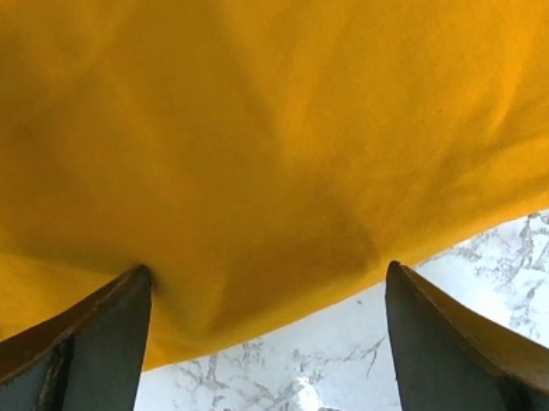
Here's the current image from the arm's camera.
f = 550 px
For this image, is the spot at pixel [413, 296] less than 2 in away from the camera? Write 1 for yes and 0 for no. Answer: 0
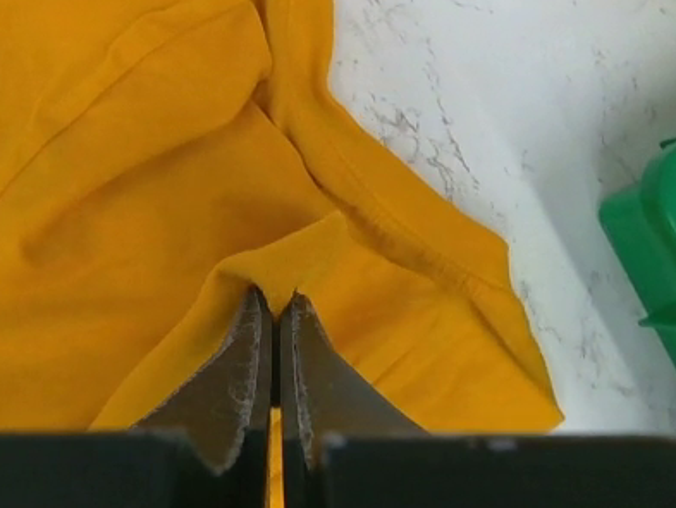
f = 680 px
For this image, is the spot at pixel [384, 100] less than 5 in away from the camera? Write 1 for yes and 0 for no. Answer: 0
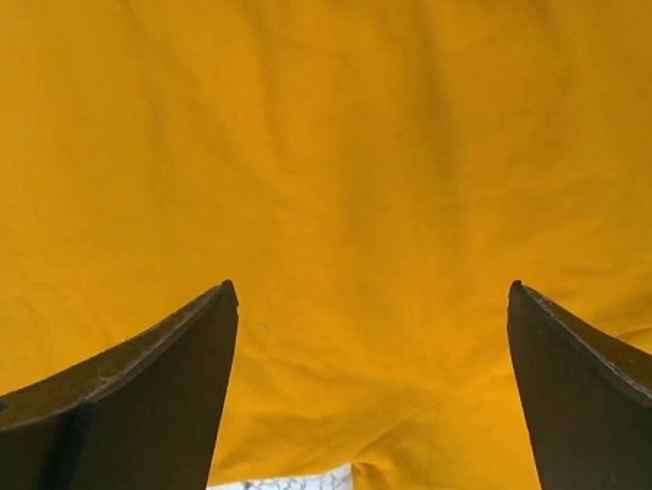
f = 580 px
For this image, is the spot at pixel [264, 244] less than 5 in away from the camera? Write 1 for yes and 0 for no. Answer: 0
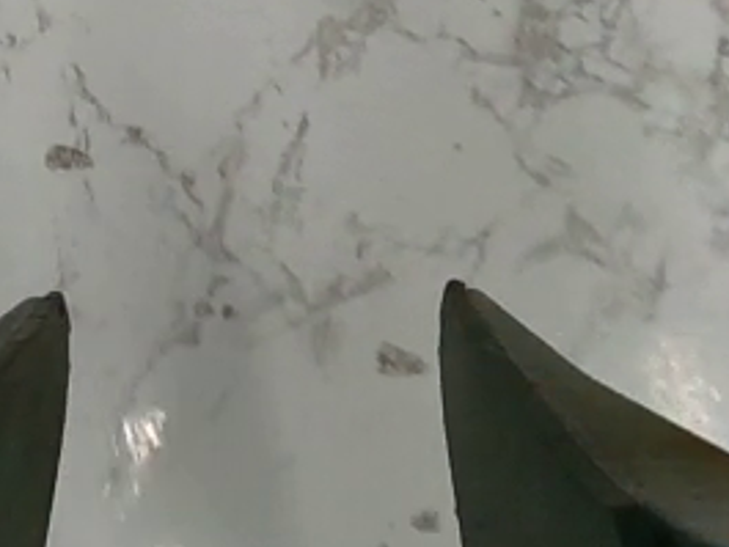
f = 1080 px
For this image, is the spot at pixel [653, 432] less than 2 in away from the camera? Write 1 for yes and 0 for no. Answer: 0
